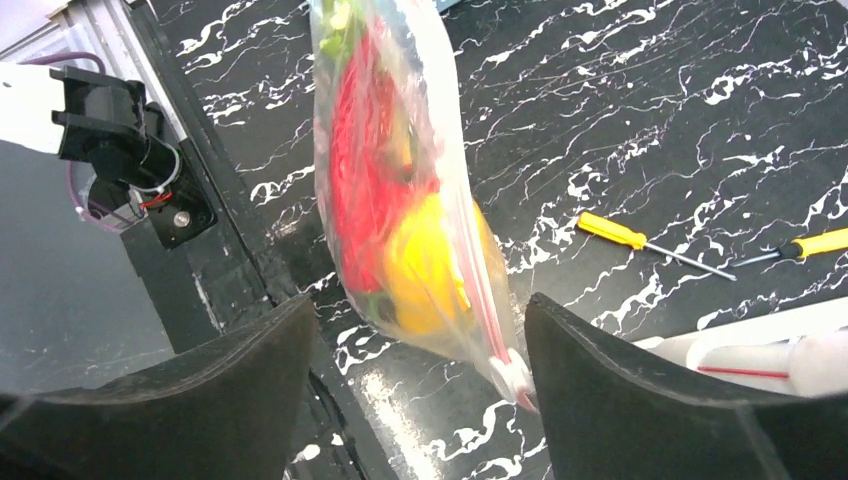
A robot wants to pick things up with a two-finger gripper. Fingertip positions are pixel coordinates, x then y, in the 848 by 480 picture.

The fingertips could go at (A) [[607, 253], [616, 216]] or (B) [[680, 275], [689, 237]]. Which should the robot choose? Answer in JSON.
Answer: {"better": "A", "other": "slips"}

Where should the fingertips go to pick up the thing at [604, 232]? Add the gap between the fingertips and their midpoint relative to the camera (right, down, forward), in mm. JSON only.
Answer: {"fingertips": [[621, 256], [632, 223]], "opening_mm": 38, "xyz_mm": [211, -5, 450]}

